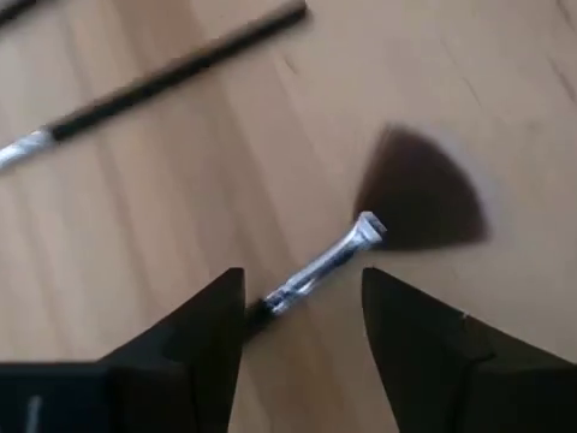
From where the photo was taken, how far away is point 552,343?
10.2 cm

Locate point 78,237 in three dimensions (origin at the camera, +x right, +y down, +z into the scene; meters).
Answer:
(-0.074, 0.007, 0.133)

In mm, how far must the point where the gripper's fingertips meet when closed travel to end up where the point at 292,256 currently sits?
12

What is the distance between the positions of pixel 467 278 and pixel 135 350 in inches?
3.44

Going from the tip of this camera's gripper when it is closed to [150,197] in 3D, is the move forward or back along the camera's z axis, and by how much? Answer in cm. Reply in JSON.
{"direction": "forward", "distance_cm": 2.1}

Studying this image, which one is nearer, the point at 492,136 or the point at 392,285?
the point at 392,285

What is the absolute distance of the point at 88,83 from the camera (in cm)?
14.3

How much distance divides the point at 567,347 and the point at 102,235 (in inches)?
5.57

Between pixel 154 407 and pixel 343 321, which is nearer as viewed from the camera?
pixel 154 407

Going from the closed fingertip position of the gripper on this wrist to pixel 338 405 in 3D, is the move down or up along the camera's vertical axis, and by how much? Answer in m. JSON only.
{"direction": "down", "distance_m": 0.033}

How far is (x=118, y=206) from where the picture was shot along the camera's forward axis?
0.132 meters

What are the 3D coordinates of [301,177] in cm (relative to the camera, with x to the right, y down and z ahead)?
(0.4, -1.2, 12.2)

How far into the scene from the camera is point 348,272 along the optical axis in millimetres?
115

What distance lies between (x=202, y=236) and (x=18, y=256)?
0.238 ft

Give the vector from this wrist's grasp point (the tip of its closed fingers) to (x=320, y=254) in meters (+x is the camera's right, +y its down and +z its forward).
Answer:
(0.005, -0.009, 0.007)

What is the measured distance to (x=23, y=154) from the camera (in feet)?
0.472

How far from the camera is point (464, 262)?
10.9cm

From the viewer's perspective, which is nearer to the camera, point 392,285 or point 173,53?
point 392,285

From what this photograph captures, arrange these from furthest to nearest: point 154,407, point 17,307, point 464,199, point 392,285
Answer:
point 17,307, point 464,199, point 392,285, point 154,407

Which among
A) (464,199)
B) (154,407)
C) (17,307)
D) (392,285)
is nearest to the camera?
(154,407)

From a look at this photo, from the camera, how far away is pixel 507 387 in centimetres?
5.1

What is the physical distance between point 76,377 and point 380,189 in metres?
0.098

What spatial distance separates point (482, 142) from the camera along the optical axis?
114 mm

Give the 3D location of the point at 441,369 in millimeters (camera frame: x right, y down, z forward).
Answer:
(26, 26, 67)

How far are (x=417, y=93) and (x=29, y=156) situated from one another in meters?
0.141

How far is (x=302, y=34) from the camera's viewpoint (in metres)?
0.130

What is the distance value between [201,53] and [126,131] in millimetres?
38
